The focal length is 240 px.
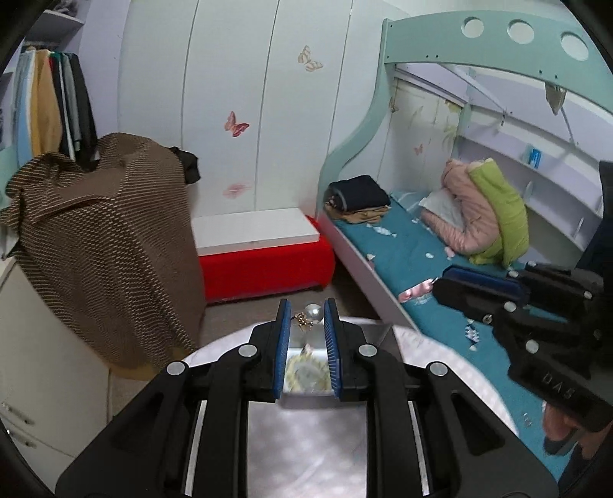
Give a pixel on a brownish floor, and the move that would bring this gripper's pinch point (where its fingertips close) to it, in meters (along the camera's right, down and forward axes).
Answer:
(268,310), offset (-0.204, 0.308, 1.089)

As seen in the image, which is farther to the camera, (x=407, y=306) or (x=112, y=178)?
(x=407, y=306)

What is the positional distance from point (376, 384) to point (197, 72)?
124.4 cm

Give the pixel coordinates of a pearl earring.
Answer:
[311,313]

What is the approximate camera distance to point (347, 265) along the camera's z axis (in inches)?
46.17

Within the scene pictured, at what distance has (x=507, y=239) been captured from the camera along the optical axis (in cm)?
91.8

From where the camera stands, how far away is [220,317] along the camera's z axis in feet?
3.708

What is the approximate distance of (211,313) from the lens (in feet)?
3.735

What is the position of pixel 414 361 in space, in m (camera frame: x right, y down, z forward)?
(0.167, 0.179, 0.307)

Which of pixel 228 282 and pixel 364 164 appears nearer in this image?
pixel 228 282

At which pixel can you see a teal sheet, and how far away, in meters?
[402, 245], 1.117 meters

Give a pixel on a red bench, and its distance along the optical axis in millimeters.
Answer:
(264, 268), 1131 millimeters

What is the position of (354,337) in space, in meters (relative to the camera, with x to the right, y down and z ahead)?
(0.020, 0.038, 0.092)

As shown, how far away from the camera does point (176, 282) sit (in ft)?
2.098

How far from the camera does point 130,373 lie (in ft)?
2.119

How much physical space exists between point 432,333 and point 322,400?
0.636 metres

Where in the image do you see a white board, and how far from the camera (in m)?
[255,230], 1.154 m

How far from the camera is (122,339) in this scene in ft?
1.720

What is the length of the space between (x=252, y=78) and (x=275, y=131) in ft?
1.047

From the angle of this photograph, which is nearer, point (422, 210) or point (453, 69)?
point (453, 69)

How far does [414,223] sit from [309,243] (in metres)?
0.669

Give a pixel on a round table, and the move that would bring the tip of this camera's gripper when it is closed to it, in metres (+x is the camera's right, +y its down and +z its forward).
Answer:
(303, 441), offset (-0.004, 0.193, 0.076)

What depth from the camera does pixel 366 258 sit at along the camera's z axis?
3.378 feet
